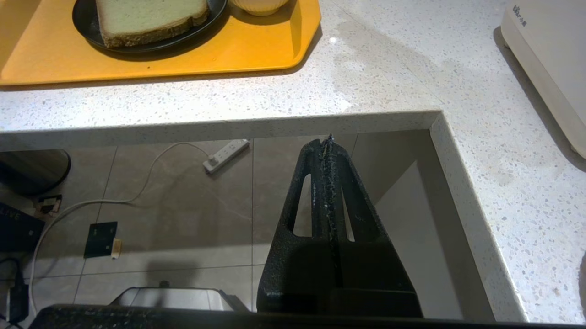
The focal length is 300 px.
Which is closest to the camera between the spot at (99, 108) and the spot at (129, 206)?
Answer:
The spot at (99, 108)
Guess how far the spot at (16, 189) is from the lens.
Answer:
44.8 inches
Which is further off, the spot at (202, 103) or the spot at (543, 292)?
Answer:
The spot at (202, 103)
What's the camera's distance to the spot at (554, 115)?
Answer:
11.9 inches
Range to the spot at (239, 100)?
Answer:
13.2 inches
how far is it the spot at (554, 115) to the spot at (202, 103)
Answer:
14.7 inches
